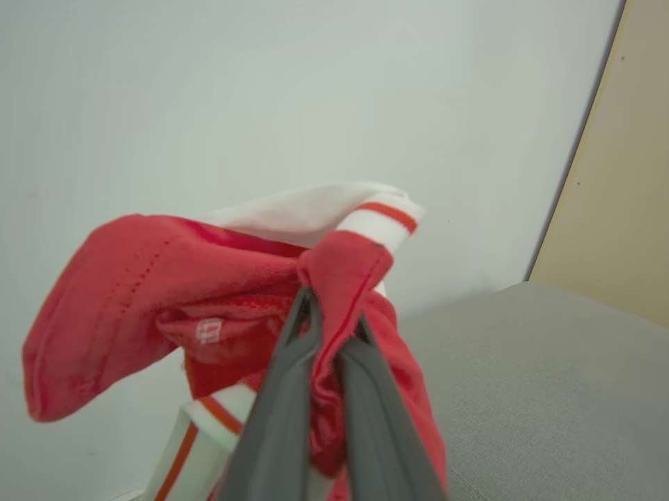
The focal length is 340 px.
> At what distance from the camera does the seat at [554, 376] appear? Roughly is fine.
approx. 26 inches
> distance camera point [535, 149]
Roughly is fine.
approx. 50 inches
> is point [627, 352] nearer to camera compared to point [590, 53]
yes
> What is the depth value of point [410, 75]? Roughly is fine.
approx. 28 inches
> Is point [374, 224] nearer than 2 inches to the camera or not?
no
